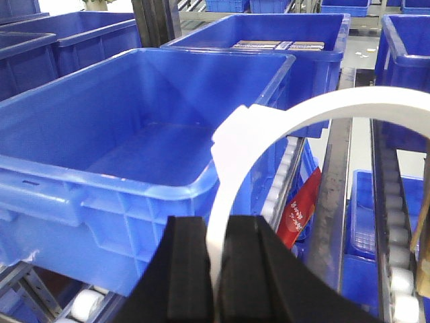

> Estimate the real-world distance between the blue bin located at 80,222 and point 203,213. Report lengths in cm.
about 10.8 centimeters
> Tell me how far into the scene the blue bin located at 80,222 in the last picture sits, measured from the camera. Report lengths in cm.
about 29.2 centimeters
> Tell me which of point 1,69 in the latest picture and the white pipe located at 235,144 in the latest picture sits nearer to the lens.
the white pipe located at 235,144 in the latest picture
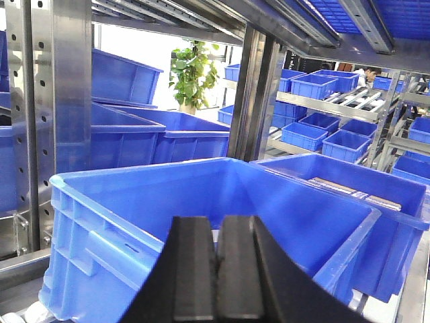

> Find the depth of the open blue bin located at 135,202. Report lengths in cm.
about 53.6 centimeters
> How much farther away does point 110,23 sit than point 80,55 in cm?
about 99.1 centimeters
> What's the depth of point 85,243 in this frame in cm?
about 38.2 centimeters
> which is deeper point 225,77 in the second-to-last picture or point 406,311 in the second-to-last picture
point 225,77 in the second-to-last picture
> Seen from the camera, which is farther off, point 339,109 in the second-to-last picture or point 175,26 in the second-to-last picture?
point 175,26 in the second-to-last picture
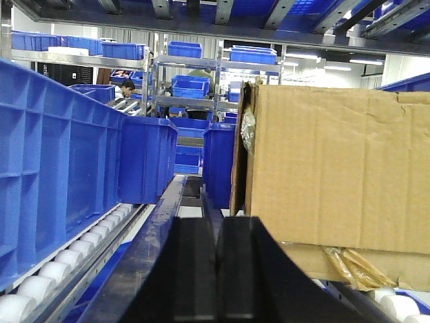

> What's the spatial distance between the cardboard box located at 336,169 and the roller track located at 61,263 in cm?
about 29.4 centimeters
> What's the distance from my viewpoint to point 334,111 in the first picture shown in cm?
about 11.3 centimeters
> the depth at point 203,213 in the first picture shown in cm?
about 28.2 centimeters
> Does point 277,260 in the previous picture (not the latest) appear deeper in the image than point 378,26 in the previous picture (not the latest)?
nope
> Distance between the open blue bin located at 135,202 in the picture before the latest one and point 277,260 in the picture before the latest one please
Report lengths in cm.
about 47.3 centimeters
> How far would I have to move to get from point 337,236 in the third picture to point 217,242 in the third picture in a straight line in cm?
about 28.3 centimeters
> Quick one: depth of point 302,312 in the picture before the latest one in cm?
about 6.8 centimeters
